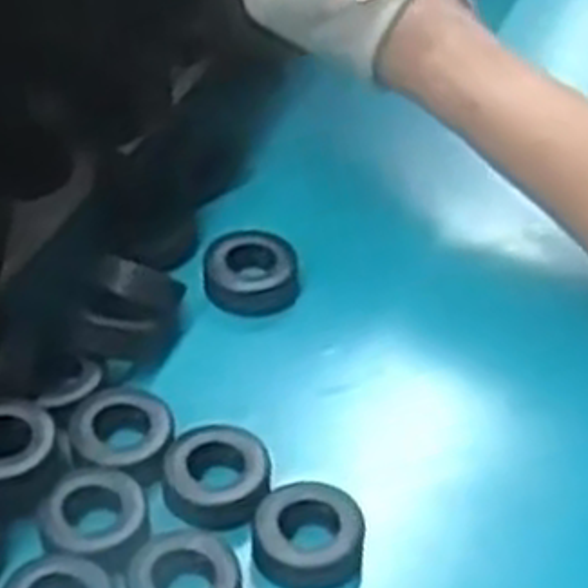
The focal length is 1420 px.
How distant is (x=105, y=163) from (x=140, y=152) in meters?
0.021

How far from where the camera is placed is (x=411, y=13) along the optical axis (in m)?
0.577

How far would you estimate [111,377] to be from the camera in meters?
0.541

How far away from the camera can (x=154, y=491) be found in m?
0.493

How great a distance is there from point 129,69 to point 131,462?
22.1 cm

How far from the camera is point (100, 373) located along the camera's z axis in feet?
1.751

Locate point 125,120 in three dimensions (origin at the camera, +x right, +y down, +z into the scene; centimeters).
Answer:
(-7.6, -7.8, 64.2)

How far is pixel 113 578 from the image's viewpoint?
461 millimetres

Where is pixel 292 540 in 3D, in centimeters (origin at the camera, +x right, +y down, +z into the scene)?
(-0.1, 8.4, 48.1)

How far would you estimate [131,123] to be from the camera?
0.643m

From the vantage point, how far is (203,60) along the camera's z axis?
67.4 cm

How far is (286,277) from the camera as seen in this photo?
579 millimetres

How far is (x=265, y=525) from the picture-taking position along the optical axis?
47.7cm

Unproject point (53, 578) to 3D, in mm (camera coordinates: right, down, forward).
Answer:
(-79, 93, 459)

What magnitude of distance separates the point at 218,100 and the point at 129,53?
5.0cm
